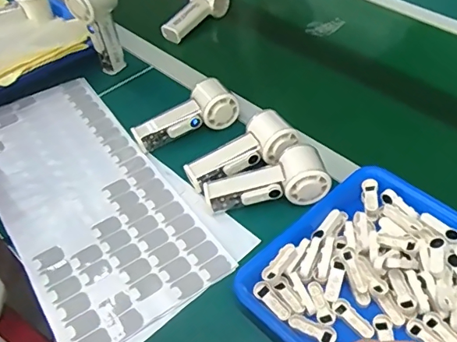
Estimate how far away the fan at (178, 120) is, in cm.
67.1
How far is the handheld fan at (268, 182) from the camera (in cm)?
58.5
